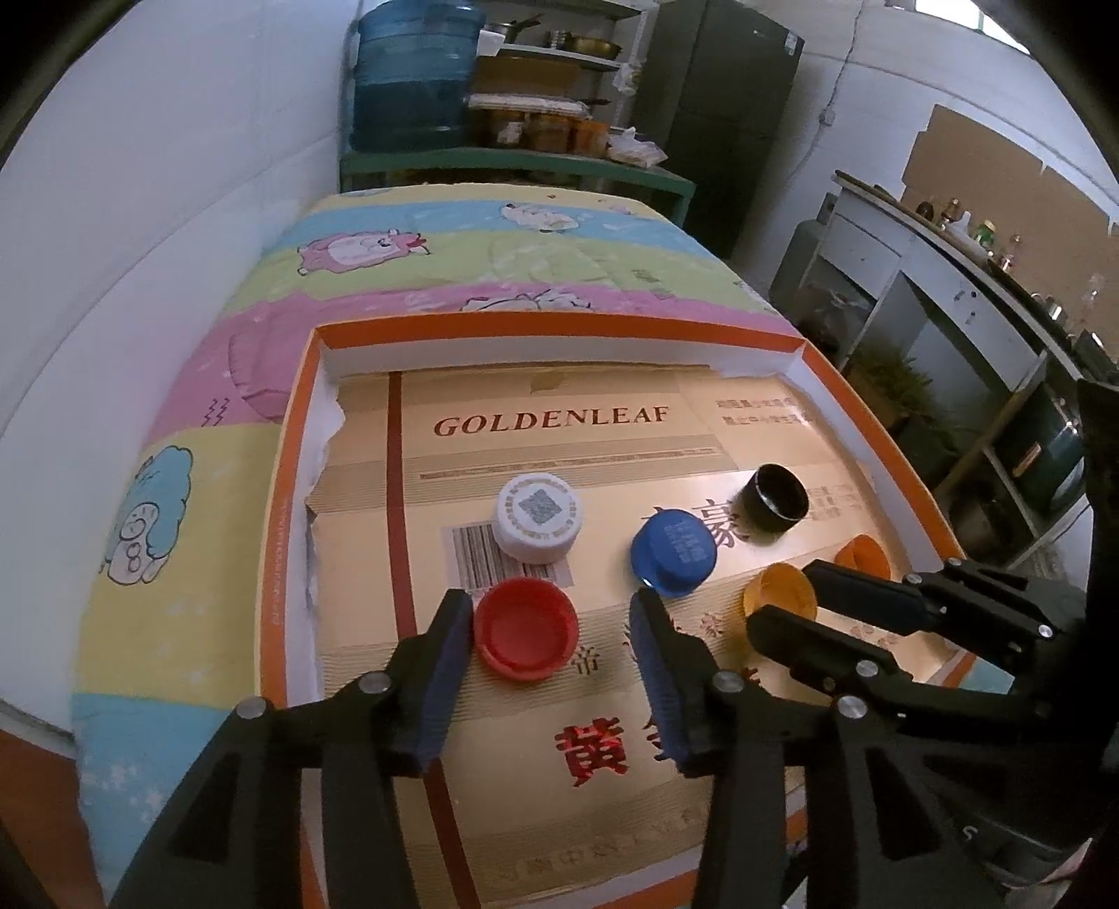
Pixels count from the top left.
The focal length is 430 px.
For my lab report, what is the width of the white cap at pixel (538,525)? Answer in inches.
Answer: My estimate is 1.1 inches.
distance camera the red cap at pixel (526,626)
Answer in inches.
Answer: Roughly 4.8 inches from the viewpoint.
To grasp the red cap at pixel (526,626), what opening width is needed? Answer in inches.
Answer: 1.2 inches
